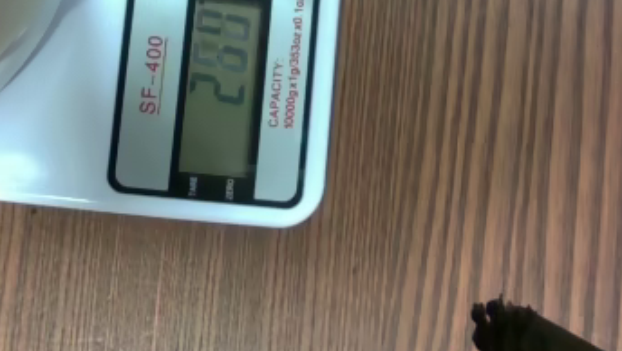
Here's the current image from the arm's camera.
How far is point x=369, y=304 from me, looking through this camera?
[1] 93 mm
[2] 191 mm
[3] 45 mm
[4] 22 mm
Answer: [2] 191 mm
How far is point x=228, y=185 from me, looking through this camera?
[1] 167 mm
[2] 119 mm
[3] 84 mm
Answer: [1] 167 mm
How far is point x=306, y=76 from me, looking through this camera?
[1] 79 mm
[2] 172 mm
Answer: [2] 172 mm
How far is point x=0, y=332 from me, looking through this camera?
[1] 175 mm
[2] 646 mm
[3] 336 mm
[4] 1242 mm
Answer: [1] 175 mm
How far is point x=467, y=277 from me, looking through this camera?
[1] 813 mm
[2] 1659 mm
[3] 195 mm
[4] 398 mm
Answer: [3] 195 mm
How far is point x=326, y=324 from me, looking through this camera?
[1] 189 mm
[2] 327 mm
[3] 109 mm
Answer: [1] 189 mm
